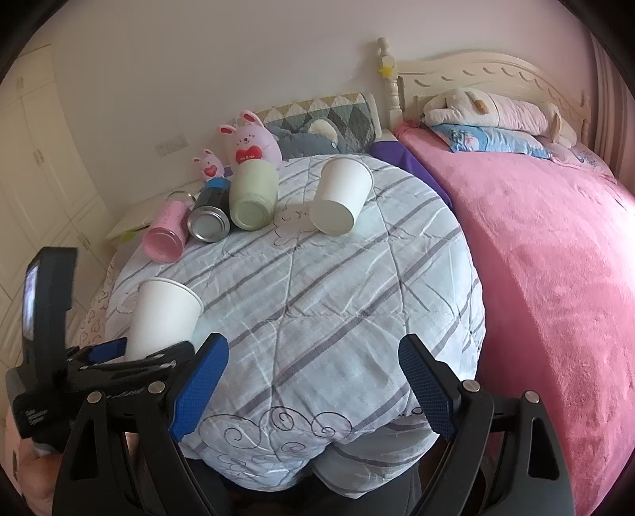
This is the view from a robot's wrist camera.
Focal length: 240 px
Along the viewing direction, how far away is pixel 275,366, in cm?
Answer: Looks like 17.8 cm.
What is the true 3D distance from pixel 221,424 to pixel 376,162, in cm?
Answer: 45.8 cm or so.
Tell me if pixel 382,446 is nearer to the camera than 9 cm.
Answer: No
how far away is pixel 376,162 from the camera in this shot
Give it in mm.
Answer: The camera is 416 mm from pixel 376,162.
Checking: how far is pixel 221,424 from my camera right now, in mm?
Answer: I'd estimate 155 mm.
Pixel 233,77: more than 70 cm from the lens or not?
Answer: Yes
